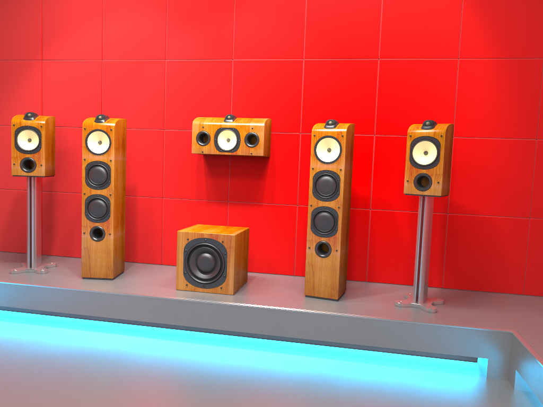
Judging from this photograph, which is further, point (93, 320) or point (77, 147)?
point (77, 147)

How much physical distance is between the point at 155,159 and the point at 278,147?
92 cm

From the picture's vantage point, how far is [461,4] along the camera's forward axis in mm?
2987

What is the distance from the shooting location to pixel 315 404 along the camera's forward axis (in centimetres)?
204

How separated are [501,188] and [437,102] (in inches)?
27.2

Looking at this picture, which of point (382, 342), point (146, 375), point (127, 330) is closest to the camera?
point (146, 375)

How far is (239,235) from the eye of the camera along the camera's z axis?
9.30ft

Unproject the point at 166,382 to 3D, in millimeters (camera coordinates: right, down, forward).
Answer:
(-485, 831, 2176)

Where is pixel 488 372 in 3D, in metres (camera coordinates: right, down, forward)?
(1.09, 0.85, 2.36)

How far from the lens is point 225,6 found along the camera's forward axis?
3.28 meters

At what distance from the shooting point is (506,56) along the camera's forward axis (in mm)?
2958

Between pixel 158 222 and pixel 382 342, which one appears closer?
pixel 382 342

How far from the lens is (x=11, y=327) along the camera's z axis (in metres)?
2.80

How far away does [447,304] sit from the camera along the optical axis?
9.05 ft

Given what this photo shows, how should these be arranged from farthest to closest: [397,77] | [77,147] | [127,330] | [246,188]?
[77,147]
[246,188]
[397,77]
[127,330]

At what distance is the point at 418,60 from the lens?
3.06 m

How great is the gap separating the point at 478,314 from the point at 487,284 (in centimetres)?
57

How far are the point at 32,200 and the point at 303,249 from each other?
1.84 meters

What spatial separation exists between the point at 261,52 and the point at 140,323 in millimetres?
1966

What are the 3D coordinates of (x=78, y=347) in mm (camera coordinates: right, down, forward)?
(-1043, 779, 2543)

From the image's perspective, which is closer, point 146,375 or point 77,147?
point 146,375

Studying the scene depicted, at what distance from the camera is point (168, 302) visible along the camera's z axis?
2.66m

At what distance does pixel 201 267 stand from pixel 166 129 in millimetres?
1171
